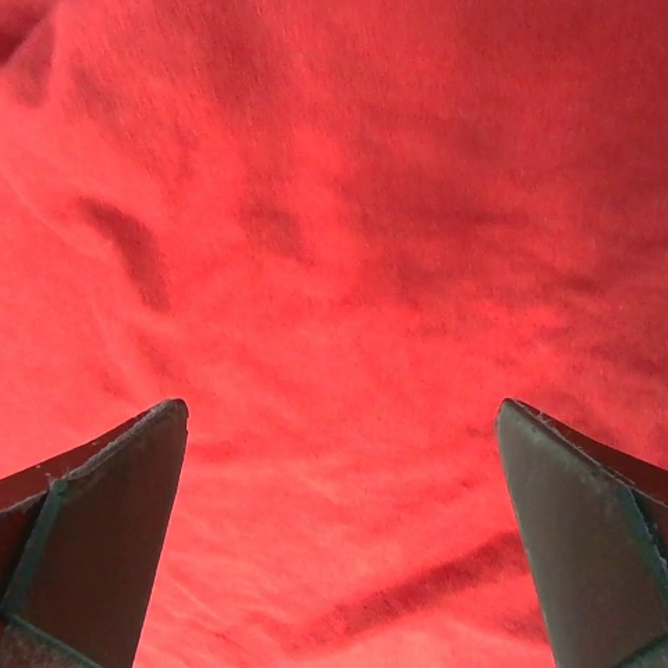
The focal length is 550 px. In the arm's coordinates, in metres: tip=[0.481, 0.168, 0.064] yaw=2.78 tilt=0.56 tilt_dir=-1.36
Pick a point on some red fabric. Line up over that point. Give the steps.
Red fabric: at (343, 226)
Going straight down, the gripper lands at: (388, 341)
Offset right in the image ≈ -0.017 m
Offset up in the image ≈ 0.041 m
Image right, in the arm's axes = (cos(yaw), sin(yaw)) = (cos(2.78), sin(2.78)) = (-0.935, 0.354)
Image up, in the arm's axes = (-sin(yaw), cos(yaw)) = (-0.354, -0.935)
Move = offset right * image right + offset up * image up = -0.017 * (-0.935, 0.354) + 0.041 * (-0.354, -0.935) = (0.001, -0.044) m
Target = tip + move = (0.481, 0.168) + (0.001, -0.044) = (0.482, 0.124) m
Length of the move = sqrt(0.001^2 + (-0.044)^2) = 0.044 m
Already lined up (within 0.02 m)? 0.044 >= 0.02, so no
